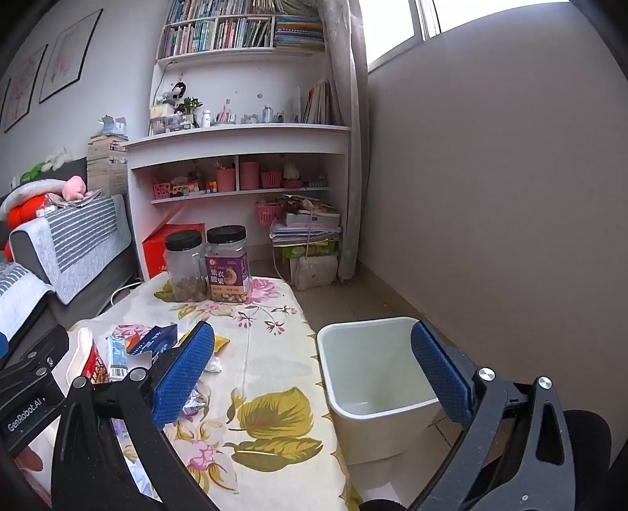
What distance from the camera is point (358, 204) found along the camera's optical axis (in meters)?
1.058

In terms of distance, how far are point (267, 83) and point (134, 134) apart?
2.745 feet

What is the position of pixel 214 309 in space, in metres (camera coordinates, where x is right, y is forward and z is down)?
(-0.229, 0.509, 0.121)

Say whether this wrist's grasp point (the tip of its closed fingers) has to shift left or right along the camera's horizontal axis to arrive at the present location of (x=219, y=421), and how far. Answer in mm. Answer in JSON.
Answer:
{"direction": "left", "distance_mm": 130}

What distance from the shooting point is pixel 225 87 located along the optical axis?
3.546 feet

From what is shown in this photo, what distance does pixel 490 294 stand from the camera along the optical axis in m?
0.499

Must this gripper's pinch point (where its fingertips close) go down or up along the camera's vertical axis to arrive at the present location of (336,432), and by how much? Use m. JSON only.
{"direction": "down", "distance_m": 0.193}

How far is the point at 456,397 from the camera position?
0.207 ft

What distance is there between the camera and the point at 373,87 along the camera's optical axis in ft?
2.969

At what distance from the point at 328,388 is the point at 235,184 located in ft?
3.618

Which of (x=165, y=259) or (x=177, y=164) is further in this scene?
(x=177, y=164)

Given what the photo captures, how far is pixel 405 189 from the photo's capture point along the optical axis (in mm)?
838

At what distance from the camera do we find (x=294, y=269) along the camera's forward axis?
1129 millimetres

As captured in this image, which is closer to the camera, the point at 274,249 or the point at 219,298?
the point at 219,298

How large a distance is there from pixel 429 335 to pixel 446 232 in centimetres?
67.0

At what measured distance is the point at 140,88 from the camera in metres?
0.860

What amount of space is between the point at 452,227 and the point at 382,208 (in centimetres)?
41.9

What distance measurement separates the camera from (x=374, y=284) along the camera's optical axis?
1.100 meters

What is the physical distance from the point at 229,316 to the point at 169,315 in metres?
0.154

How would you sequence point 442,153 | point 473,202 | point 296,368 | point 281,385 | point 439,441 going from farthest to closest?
1. point 442,153
2. point 473,202
3. point 439,441
4. point 296,368
5. point 281,385

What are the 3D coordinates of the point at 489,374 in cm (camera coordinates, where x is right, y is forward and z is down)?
(6.2, 6.1, 4.2)

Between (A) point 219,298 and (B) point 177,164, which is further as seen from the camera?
(B) point 177,164

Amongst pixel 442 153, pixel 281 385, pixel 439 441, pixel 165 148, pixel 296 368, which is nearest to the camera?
pixel 281 385

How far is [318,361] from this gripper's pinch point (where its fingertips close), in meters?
0.287

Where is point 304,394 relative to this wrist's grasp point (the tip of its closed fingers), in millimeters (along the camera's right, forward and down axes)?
(-16, 183, 164)

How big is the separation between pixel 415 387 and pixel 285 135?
0.970 metres

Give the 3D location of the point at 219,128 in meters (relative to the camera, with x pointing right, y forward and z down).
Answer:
(-0.361, 0.776, -0.487)
